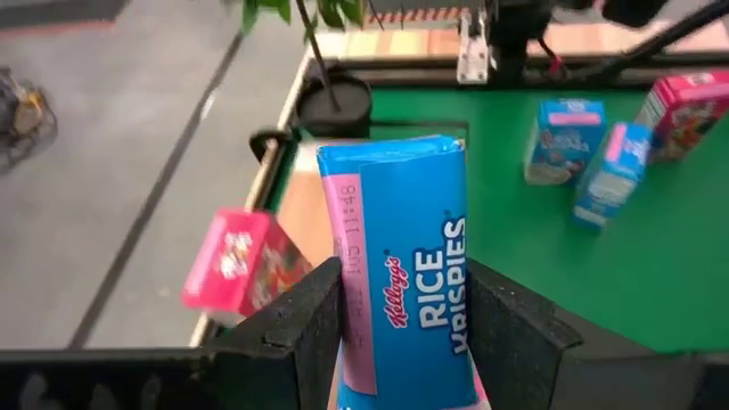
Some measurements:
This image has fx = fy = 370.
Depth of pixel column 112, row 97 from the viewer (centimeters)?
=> About 221.9cm
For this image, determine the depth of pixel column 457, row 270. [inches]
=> About 3.7in
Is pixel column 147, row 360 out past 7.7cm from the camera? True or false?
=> False
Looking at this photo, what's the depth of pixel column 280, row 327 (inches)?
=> About 2.6in
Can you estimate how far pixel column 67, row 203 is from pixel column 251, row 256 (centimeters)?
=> About 213.3cm
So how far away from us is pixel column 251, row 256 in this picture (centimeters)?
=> About 24.6cm
